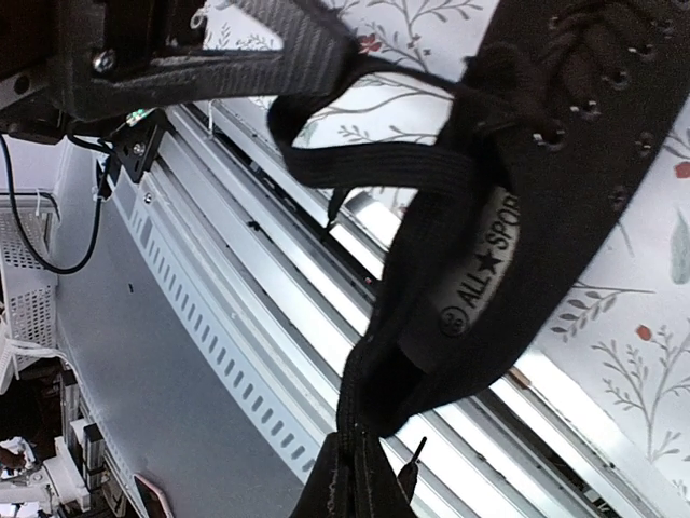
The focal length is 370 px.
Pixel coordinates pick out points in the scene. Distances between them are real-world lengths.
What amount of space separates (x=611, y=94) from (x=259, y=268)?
0.665 ft

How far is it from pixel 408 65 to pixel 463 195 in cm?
10.8

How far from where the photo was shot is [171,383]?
29.4cm

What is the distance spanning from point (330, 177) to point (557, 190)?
0.063 metres

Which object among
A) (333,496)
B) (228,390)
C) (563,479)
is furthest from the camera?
(228,390)

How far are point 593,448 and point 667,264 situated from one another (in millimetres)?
88

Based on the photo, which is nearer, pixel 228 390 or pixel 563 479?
pixel 563 479

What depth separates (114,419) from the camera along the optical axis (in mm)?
402

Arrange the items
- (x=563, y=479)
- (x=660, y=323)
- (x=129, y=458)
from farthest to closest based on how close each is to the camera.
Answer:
(x=129, y=458) > (x=563, y=479) > (x=660, y=323)

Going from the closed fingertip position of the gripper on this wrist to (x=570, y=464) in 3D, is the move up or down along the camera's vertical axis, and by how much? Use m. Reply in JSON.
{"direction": "down", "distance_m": 0.046}

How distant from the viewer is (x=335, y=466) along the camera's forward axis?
73 mm

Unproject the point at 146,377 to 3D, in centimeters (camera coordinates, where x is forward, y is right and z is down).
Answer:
(32.3, -20.4, 12.2)

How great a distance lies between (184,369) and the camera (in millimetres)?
279

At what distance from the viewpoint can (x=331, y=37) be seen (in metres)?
0.070

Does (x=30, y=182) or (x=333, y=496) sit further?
(x=30, y=182)

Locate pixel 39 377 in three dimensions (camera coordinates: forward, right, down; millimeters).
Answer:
(1899, -2207, 862)

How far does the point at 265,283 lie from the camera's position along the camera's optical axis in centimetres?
22.3

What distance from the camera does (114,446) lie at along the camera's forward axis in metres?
0.423

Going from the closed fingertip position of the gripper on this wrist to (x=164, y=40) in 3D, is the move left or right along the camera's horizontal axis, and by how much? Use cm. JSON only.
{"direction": "left", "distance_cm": 5.5}

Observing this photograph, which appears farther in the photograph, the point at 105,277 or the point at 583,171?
the point at 105,277

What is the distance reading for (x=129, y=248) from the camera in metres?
0.318

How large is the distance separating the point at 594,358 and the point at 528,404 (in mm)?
37

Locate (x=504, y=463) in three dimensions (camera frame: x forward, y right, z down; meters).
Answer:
(0.150, 0.077, 0.101)

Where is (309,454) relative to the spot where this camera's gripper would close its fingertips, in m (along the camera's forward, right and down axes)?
(0.119, -0.025, 0.074)

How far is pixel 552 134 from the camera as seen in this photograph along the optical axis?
87 millimetres

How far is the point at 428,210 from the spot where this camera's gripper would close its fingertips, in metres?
0.068

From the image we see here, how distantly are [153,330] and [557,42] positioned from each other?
351 millimetres
